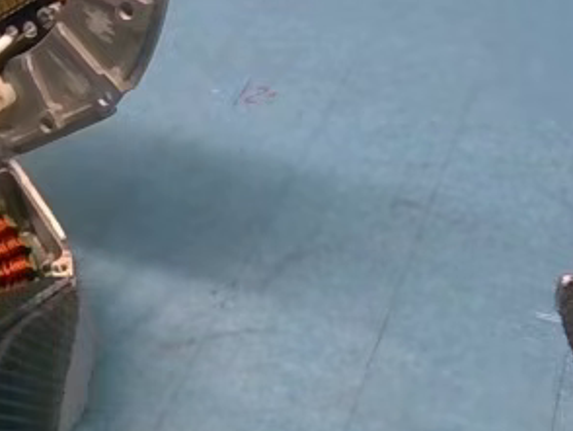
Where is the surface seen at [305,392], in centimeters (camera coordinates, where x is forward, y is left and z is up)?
(16.2, -0.4, -3.7)

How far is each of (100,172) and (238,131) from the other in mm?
40

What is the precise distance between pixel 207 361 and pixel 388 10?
0.143 meters

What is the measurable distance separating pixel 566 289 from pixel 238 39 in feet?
0.539

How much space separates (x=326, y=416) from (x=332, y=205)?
58 millimetres

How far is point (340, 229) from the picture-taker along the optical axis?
0.191 m

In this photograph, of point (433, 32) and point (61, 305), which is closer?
point (61, 305)

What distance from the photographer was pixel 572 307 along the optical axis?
0.102m

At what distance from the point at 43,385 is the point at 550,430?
0.109 meters

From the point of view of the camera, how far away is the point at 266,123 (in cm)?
21.8

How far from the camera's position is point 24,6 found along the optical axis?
153 mm

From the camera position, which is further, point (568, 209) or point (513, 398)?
point (568, 209)

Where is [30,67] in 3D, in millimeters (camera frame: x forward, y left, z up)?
(151, 51, 30)

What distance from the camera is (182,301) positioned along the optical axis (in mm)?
178

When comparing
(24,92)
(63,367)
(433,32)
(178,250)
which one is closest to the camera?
(63,367)

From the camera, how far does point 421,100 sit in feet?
0.737

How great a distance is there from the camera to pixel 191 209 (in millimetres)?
197

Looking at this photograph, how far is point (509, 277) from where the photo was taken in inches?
7.16

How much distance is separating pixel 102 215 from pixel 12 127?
0.139 ft

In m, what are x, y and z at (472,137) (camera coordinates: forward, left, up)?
(0.215, -0.051, 0.021)

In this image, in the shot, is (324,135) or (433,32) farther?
(433,32)

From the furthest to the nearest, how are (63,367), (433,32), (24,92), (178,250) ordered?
(433,32) → (178,250) → (24,92) → (63,367)

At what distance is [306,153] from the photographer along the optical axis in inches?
8.24
